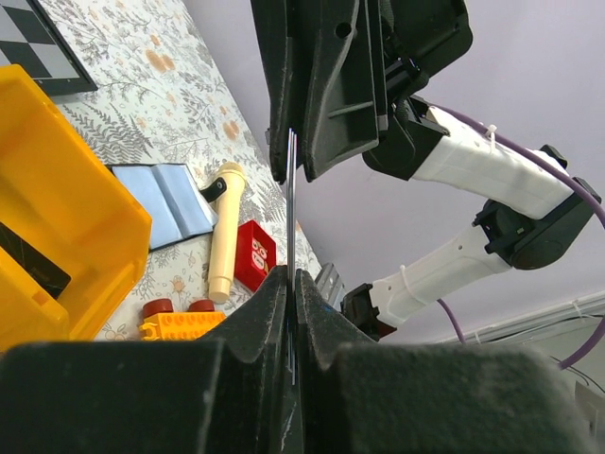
would 13 inches of forward travel leave the gripper short of the cream cylinder seen at (221, 269)
Answer yes or no. No
how much further forward from the fingertips to the yellow bin seen at (63, 202) 4.9 inches
What forward distance along the approach axis separates the fingertips from the black credit card seen at (51, 278)? 2.7 inches
State the lateral offset of the yellow bin seen at (63, 202) with respect to the gripper tips. 7.3 inches left
Left or right of the claw is the black credit card seen at (51, 278)? Left
How far do I need to slide sideways to line up with the cream cylinder seen at (221, 269)? 3.6 inches left
